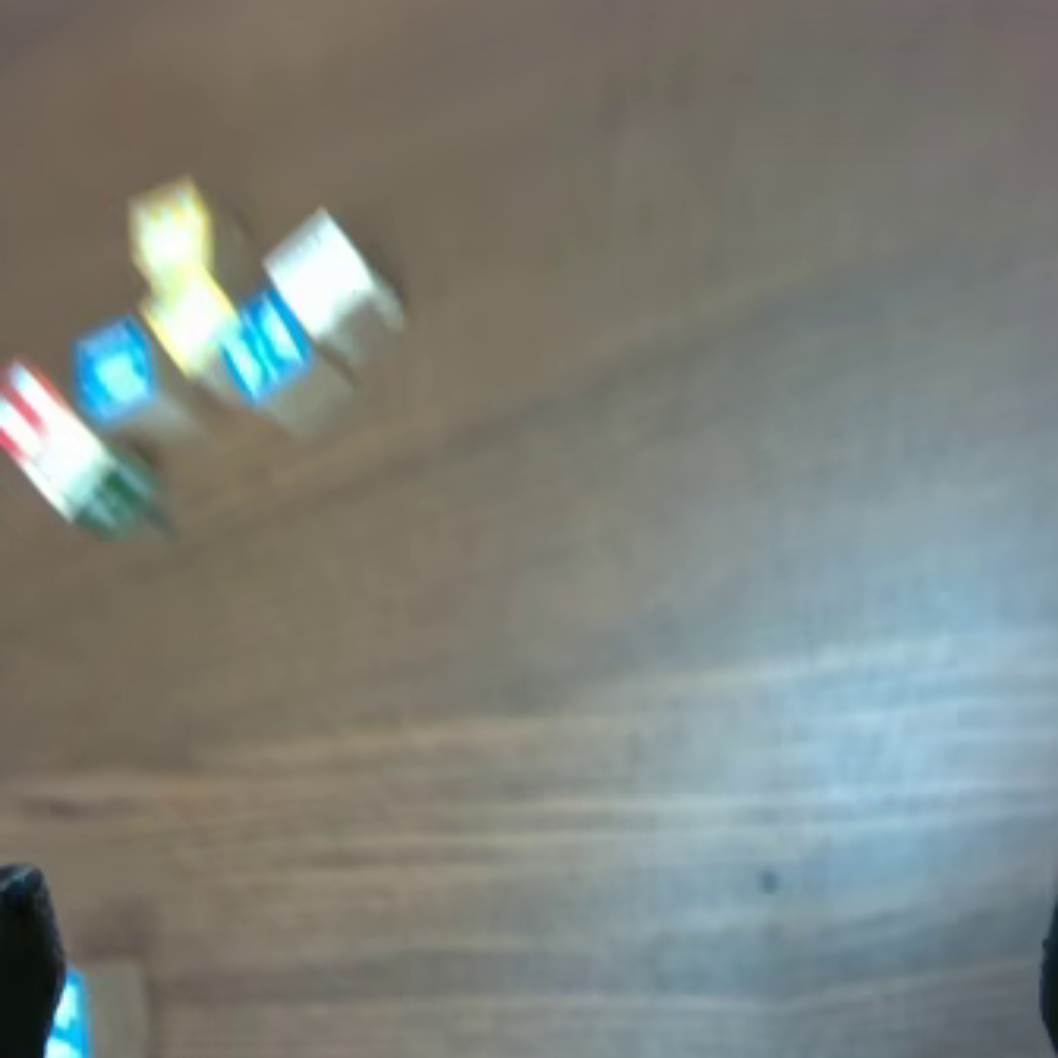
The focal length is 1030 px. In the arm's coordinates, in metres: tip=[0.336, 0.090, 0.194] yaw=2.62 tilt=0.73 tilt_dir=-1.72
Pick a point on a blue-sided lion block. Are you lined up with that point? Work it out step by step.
Blue-sided lion block: pixel (130, 395)
Spot straight below the gripper: (783, 845)
Gap right in the picture ≈ -0.228 m
Gap up in the picture ≈ 0.158 m
Picture right, in the arm's axes = (cos(yaw), sin(yaw)) = (cos(2.62), sin(2.62)) = (-0.867, 0.498)
Picture up, in the arm's axes = (-sin(yaw), cos(yaw)) = (-0.498, -0.867)
Move = gap right * picture right + gap up * picture up = -0.228 * (-0.867, 0.498) + 0.158 * (-0.498, -0.867) = (0.119, -0.251) m
New position = tip + move = (0.336, 0.090) + (0.119, -0.251) = (0.455, -0.161) m
Length of the move = sqrt(0.119^2 + (-0.251)^2) = 0.278 m
Lined up (within 0.02 m)? 0.278 >= 0.02, so no
